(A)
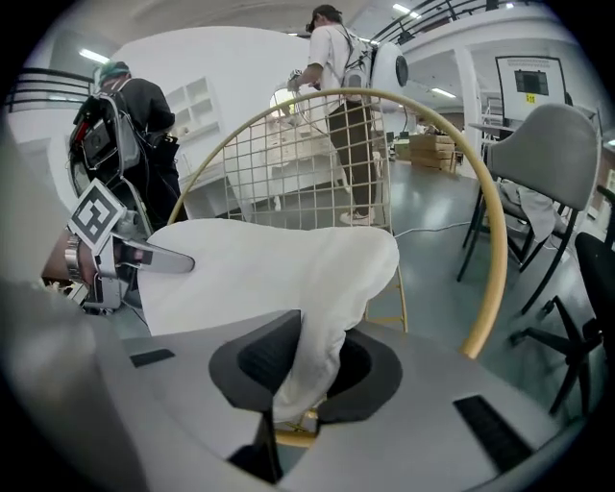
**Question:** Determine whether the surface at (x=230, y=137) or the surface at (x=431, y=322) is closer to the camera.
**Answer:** The surface at (x=230, y=137).

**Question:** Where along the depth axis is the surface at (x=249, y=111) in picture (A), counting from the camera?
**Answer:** 1.36 m.

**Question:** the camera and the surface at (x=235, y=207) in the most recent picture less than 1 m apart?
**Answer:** No.

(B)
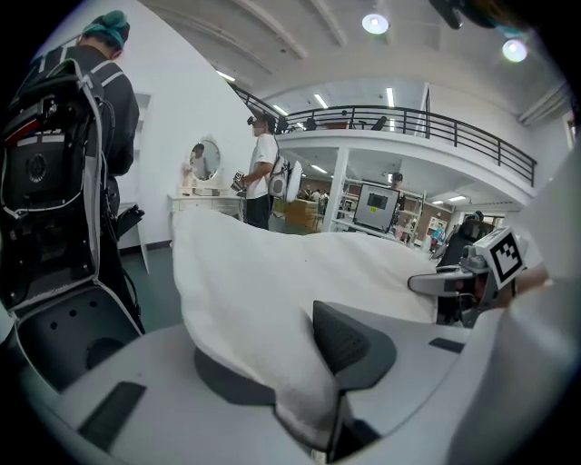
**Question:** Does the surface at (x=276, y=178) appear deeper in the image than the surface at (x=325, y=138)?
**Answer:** No.

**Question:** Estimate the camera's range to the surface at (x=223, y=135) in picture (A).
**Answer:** 1.40 m.

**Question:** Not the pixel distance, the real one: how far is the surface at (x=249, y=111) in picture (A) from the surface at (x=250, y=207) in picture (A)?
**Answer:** 1.25 m.

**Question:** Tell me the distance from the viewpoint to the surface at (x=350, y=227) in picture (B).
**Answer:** 1.44 m.

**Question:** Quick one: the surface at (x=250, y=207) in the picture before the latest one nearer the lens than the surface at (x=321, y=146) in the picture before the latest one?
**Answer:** No.

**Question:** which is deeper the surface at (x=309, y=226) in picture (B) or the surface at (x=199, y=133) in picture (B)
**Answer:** The surface at (x=309, y=226) in picture (B).

